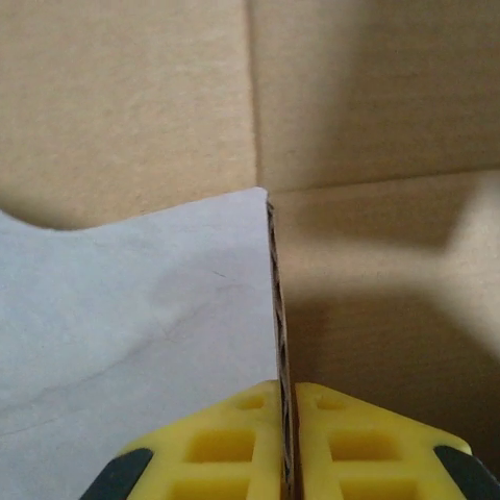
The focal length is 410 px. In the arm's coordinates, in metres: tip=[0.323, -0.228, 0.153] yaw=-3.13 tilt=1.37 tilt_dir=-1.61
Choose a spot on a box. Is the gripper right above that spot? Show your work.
Box: pixel (373, 114)
Spot straight below the gripper: below the image
Gap right in the image ≈ -0.002 m
Gap up in the image ≈ 0.020 m
Image right, in the arm's axes = (cos(yaw), sin(yaw)) = (cos(-3.13), sin(-3.13)) = (-1.000, -0.012)
Image up, in the arm's axes = (-sin(yaw), cos(yaw)) = (0.012, -1.000)
Move = gap right · image right + gap up · image up = -0.002 · (-1.000, -0.012) + 0.020 · (0.012, -1.000) = (0.002, -0.020) m
New position = tip + move = (0.323, -0.228) + (0.002, -0.020) = (0.325, -0.248) m
Distance to move = √(0.002² + (-0.020)²) = 0.02010 m
Lined up (within 0.02 m)? 0.02010 ≥ 0.02, so no
